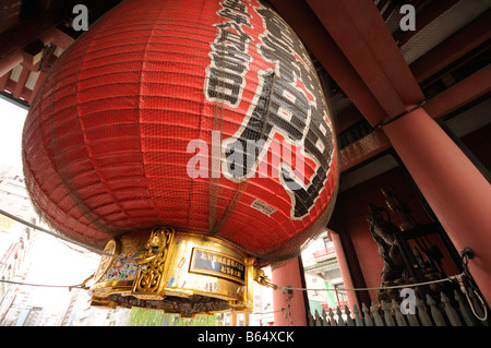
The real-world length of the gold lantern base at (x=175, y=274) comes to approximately 1.37 metres.
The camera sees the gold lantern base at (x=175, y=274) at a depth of 2.09 metres.
